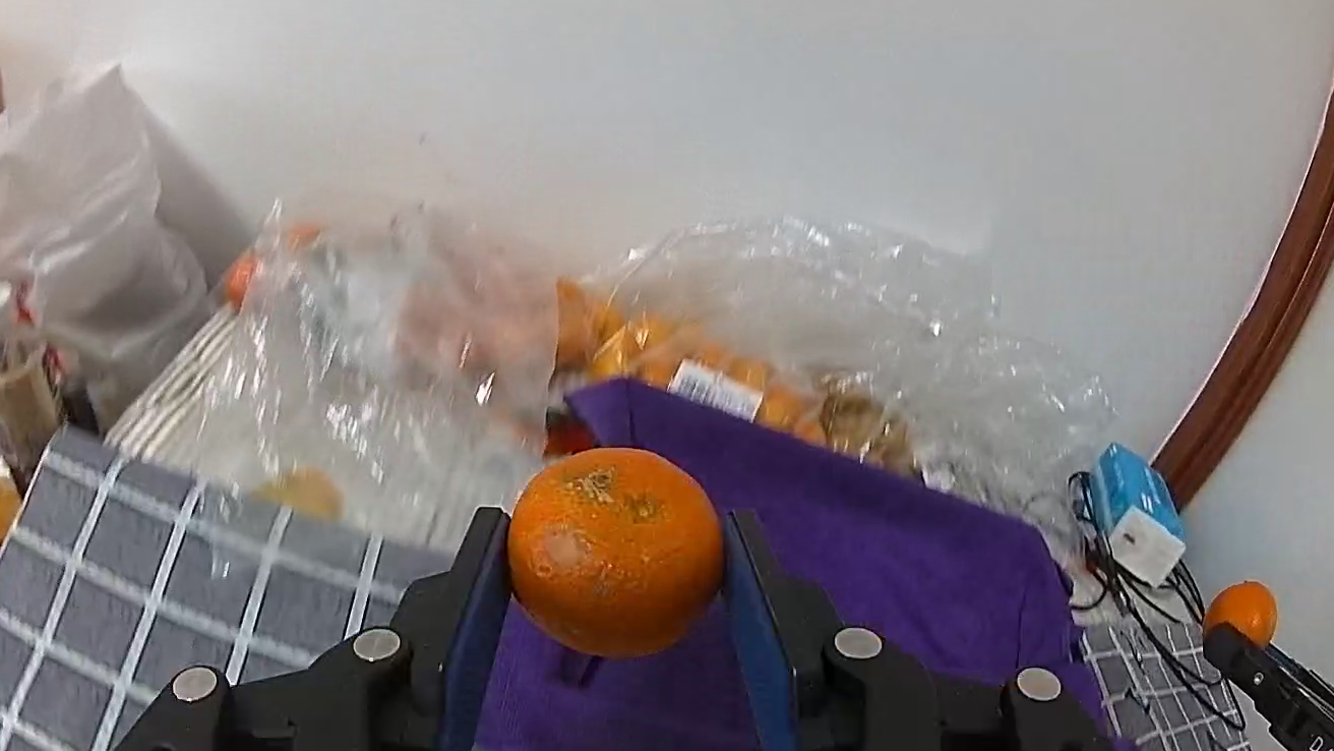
Input: What's the actual width across the large orange @ [611, 538] in inches?
Output: 1.5
Input: When you look at this picture and think about how far things are from the camera, which would you say is nearer, the large orange @ [611, 538] or the purple towel?
Output: large orange
